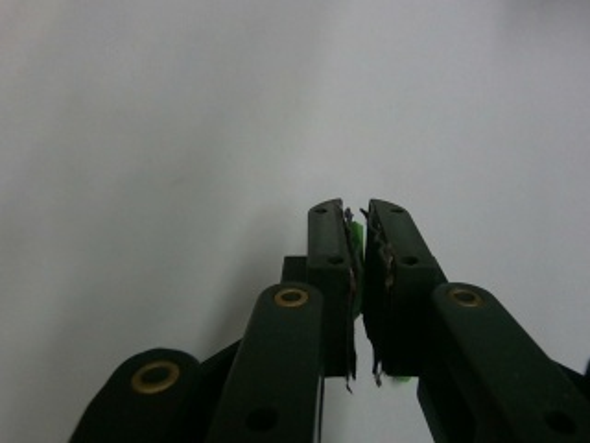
**Is pixel (369, 408) set back farther from the camera than pixel (107, 120)? (yes/no)**
No

**what is distance between pixel (74, 65) and pixel (91, 128)
(Unit: inches)**
~1.1 inches

**What depth does the camera see pixel (375, 381) at? (Unit: inches)**
~4.6 inches

**Of pixel (270, 335) and pixel (74, 65), which one is farther from the camera?**
Pixel (74, 65)

